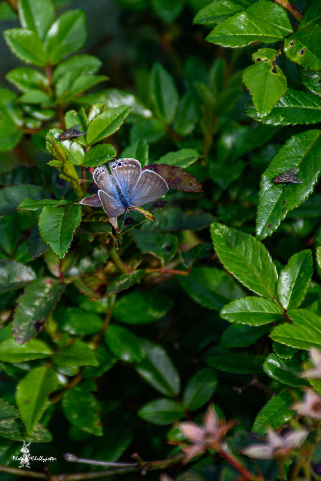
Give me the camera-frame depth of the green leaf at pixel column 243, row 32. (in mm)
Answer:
191 millimetres
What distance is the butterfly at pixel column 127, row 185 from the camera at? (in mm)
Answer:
194 millimetres
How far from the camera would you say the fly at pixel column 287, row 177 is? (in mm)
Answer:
193 millimetres
